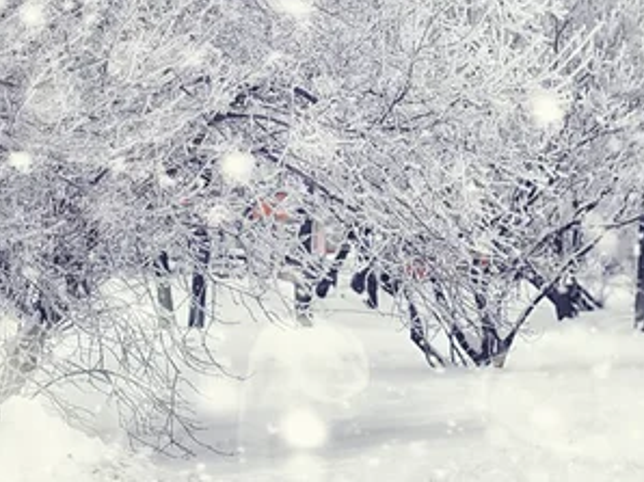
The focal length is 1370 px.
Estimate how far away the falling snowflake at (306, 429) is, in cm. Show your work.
Edges: (278, 429), (329, 429)
Actual span ≈ 35.8 cm
Span in pixels = 329 − 278 = 51 px
Depth = focal length × actual span ÷ span in pixels = 1370 × 35.8 ÷ 51 = 961.7 cm
